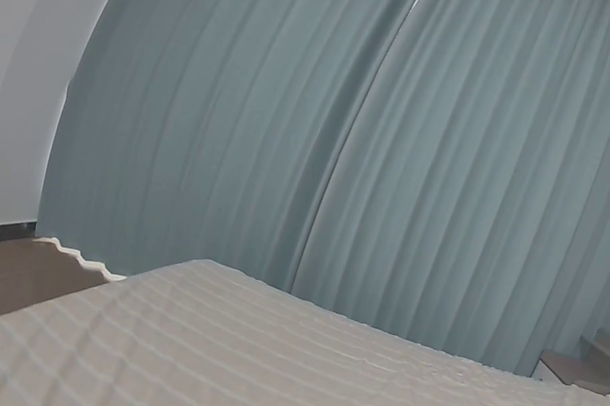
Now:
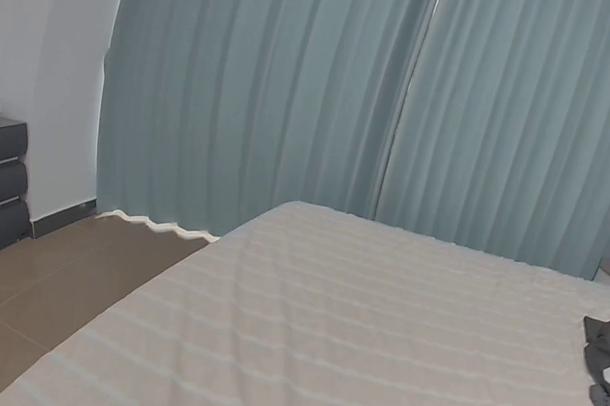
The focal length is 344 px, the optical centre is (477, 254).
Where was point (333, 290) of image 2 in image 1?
[185, 357]
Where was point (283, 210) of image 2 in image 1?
[186, 267]
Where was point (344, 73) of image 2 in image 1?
[279, 134]
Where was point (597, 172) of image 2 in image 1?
[537, 257]
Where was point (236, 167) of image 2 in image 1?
[164, 214]
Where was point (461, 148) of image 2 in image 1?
[389, 222]
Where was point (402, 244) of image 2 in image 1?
[300, 318]
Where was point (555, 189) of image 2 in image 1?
[489, 272]
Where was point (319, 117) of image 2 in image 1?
[249, 175]
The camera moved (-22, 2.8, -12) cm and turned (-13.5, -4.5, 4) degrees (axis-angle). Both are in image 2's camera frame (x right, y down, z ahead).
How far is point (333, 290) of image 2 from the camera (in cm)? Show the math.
Match in image 1: (185, 357)
Lens distortion: too large to triangulate
Depth ≈ 79.2 cm
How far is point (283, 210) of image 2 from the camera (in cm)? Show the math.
Match in image 1: (186, 267)
Lens distortion: too large to triangulate
Depth ≈ 117.8 cm
